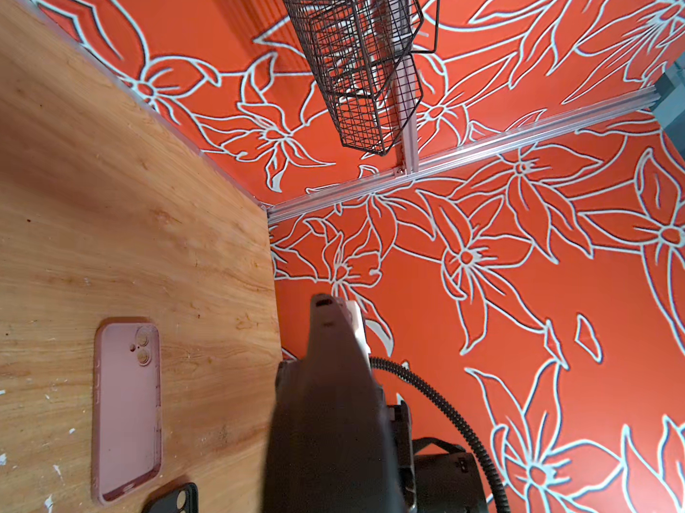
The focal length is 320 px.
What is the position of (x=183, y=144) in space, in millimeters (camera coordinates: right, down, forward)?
(-273, -181, 529)

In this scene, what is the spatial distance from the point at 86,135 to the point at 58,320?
0.197 m

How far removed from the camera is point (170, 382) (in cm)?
40.1

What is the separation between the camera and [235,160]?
66.7 cm

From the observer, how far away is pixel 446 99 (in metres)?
0.628

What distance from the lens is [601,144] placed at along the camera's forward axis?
751mm

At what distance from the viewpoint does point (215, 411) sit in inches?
18.62

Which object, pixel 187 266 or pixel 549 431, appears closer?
pixel 187 266

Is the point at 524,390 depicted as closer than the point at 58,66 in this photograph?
No

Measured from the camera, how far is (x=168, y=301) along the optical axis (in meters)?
0.423

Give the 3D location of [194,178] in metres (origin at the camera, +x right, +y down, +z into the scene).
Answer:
(-0.257, -0.128, 0.540)

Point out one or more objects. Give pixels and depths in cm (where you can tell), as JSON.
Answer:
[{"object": "black case", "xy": [171, 510]}, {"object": "pink case", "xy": [128, 410], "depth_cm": 33.6}]

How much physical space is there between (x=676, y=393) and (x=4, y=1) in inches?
43.21

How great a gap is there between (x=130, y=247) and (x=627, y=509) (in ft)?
2.923

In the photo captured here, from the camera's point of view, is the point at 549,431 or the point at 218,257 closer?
the point at 218,257

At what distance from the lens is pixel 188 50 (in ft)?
1.399

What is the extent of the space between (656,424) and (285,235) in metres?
0.839

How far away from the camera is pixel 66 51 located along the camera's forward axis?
0.342m
